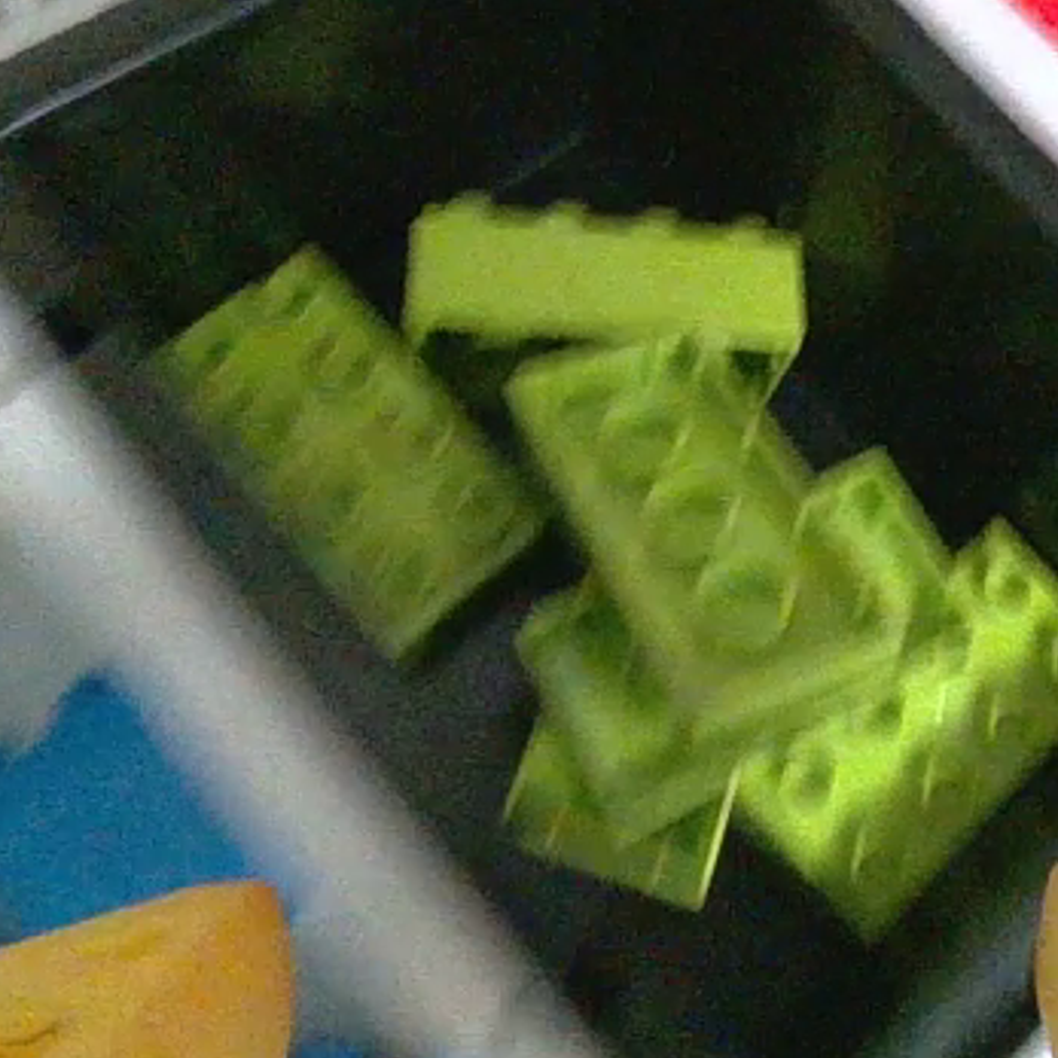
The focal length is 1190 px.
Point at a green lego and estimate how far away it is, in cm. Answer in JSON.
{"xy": [391, 495], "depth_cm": 18.4}
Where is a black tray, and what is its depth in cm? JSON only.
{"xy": [586, 7], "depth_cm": 19.6}
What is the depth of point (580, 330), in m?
0.189
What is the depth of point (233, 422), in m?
0.183
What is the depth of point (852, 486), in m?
0.185
